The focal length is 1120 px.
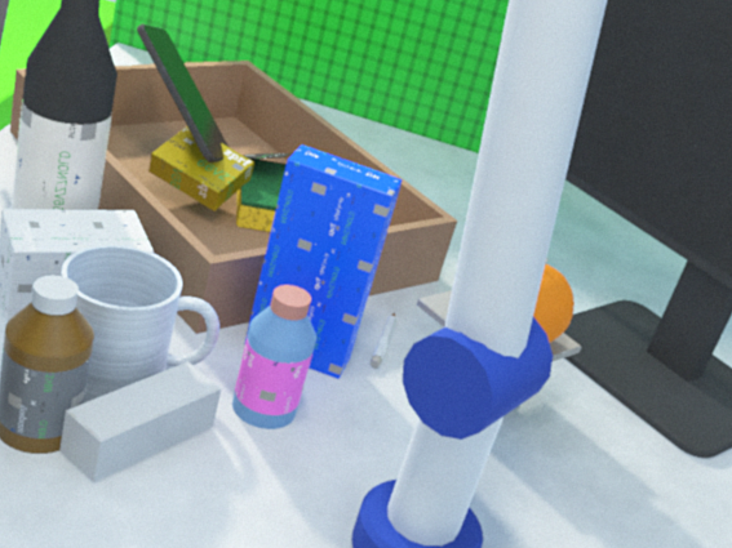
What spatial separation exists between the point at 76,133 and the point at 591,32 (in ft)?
1.646

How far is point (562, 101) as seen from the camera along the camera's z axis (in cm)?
63.9

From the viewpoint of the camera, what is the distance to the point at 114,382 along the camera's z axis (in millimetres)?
870

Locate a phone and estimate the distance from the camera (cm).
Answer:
(183, 92), 115.5 cm

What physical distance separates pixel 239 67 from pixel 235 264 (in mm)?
466

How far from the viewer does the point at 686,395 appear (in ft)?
3.596

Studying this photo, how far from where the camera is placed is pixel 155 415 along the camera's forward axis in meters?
0.829

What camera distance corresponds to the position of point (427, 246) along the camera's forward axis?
114.5 cm

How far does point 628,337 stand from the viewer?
1167 millimetres

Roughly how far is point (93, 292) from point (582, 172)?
52.4 centimetres

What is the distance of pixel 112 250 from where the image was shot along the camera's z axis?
2.974ft

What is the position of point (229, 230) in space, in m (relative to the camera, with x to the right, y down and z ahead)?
(-0.142, -0.046, 1.167)

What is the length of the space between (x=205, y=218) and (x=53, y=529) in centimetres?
47.2

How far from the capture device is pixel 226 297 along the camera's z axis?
0.999 meters

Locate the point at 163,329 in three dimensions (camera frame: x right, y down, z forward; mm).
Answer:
(-157, 43, 869)

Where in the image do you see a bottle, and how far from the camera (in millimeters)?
(275, 361), 878 millimeters
